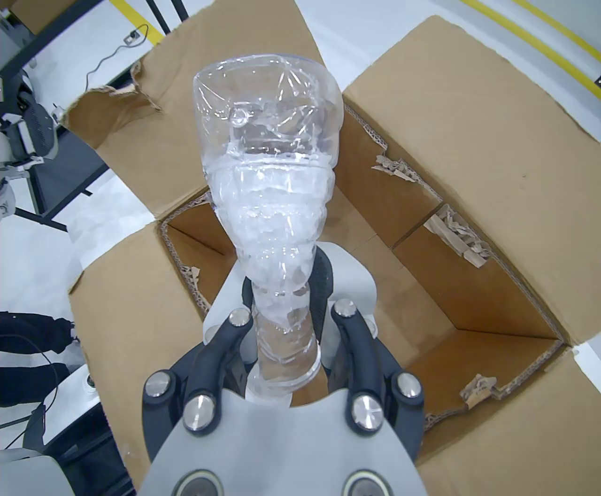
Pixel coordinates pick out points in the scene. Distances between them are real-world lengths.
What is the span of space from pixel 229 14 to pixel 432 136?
21.3 cm

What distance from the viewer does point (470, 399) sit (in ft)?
0.538

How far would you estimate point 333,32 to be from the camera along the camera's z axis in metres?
1.230

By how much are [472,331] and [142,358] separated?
366 millimetres

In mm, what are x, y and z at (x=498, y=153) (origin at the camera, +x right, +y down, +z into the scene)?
(182, -86, 177)

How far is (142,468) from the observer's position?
0.588 ft

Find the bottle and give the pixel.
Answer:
(266, 187)

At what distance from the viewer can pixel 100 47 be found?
1622 mm

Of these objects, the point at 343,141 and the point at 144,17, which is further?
the point at 144,17

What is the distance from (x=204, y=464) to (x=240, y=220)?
70 mm

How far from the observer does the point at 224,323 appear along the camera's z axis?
0.273 ft

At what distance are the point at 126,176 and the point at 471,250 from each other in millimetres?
323

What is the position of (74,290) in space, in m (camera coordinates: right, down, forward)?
(-0.218, 0.039, 0.228)

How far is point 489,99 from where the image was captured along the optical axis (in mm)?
179

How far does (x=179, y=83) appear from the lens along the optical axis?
198 mm

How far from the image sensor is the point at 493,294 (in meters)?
0.199

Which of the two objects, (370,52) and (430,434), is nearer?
(430,434)

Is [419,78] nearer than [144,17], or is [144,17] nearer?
[419,78]
